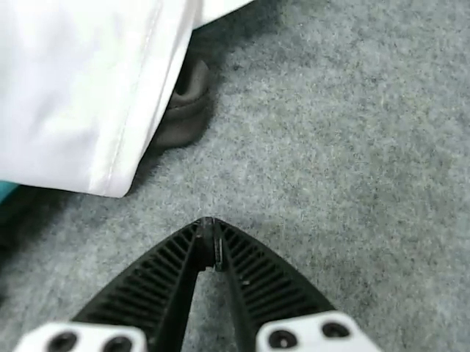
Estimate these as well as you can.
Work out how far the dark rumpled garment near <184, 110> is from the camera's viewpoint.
Depth: 146 mm.
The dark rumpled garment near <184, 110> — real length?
41 mm end to end.
